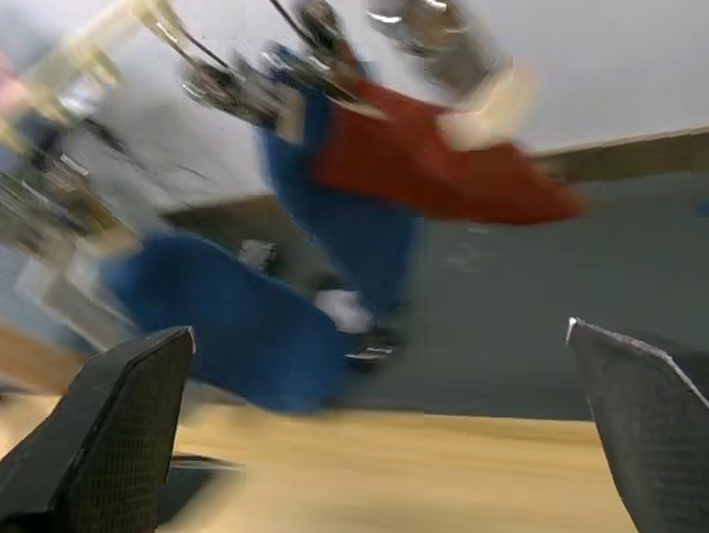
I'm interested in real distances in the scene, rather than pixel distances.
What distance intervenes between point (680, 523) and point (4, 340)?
23.12 inches

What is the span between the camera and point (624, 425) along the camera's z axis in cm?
8.5

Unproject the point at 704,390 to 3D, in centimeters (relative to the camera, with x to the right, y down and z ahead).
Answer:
(4.5, 1.6, 6.9)

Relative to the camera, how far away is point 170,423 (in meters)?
0.090

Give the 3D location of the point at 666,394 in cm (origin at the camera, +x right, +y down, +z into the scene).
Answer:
(4.3, 1.8, 7.5)

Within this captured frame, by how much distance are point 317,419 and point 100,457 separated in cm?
31.5

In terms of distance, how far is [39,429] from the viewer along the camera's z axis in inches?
2.56

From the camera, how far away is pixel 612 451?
0.090 meters

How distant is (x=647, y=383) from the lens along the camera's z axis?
0.261 ft

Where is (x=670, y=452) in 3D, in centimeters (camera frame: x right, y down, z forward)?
(4.3, 2.5, 7.4)

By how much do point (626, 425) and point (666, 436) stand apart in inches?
0.42

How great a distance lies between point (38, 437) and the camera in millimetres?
63

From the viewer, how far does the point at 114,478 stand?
0.067 meters

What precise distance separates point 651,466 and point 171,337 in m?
0.078

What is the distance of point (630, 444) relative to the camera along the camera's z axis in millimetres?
84

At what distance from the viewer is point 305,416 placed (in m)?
0.373
